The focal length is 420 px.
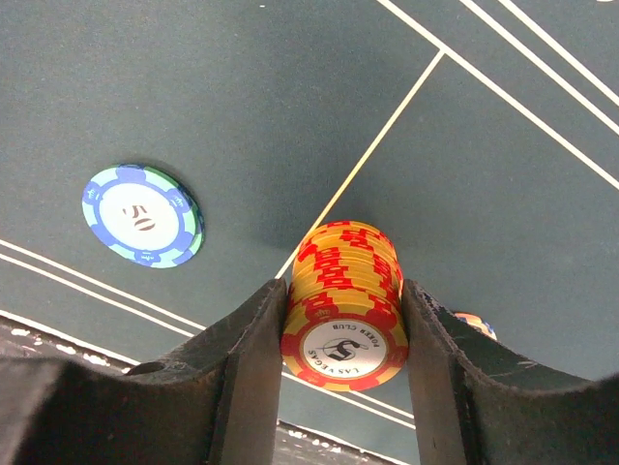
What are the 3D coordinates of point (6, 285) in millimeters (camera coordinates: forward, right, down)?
(190, -129, 23)

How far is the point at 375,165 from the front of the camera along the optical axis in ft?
0.477

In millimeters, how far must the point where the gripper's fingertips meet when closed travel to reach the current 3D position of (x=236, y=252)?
51

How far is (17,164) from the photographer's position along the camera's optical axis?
0.157 m

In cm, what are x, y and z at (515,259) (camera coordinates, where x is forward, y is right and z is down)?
(16.1, 8.3, 1.1)

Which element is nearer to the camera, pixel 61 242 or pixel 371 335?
pixel 371 335

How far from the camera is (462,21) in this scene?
0.119 m

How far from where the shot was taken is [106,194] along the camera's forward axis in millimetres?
153

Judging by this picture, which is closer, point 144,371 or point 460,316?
point 144,371

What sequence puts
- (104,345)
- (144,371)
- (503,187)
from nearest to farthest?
(144,371), (503,187), (104,345)

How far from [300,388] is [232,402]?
144mm

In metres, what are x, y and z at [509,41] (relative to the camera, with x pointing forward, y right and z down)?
(0.120, 0.059, -0.057)

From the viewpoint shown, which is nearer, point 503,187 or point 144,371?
point 144,371

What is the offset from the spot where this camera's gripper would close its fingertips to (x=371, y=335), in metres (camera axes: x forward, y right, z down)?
(-0.023, 0.007, 0.003)

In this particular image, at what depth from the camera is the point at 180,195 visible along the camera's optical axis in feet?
0.496

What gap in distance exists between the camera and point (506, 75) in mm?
125

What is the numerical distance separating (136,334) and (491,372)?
17.4 cm

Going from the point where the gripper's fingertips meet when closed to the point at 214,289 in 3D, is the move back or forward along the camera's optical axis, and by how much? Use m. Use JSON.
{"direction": "forward", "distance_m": 0.035}

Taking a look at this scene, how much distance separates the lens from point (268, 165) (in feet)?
0.489

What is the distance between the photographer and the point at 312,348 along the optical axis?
0.127 meters

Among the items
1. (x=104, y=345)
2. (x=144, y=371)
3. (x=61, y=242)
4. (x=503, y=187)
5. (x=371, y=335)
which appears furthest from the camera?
(x=104, y=345)

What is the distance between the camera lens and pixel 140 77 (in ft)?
0.448

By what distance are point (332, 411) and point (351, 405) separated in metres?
0.012

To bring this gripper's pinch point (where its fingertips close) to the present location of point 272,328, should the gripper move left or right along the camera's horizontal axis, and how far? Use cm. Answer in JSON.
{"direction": "left", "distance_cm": 2.2}

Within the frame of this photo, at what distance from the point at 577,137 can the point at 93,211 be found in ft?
0.560

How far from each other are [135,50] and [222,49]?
0.027 metres
